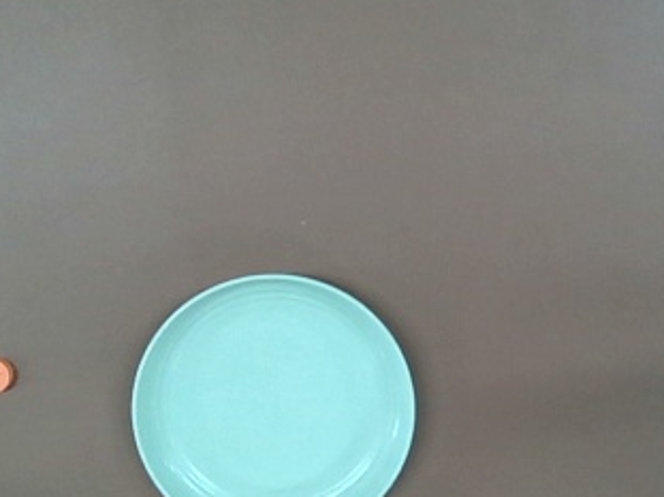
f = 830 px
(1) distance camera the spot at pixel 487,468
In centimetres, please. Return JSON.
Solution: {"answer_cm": 60.6}
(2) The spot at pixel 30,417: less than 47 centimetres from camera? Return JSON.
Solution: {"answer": false}
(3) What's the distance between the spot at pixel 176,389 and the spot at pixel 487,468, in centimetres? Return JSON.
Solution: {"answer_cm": 23.6}
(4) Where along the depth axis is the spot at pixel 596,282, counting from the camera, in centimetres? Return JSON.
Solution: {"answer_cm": 58.9}
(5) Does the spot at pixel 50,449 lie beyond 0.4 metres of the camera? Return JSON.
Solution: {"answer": true}
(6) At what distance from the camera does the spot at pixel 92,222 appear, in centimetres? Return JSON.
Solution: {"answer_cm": 58.9}
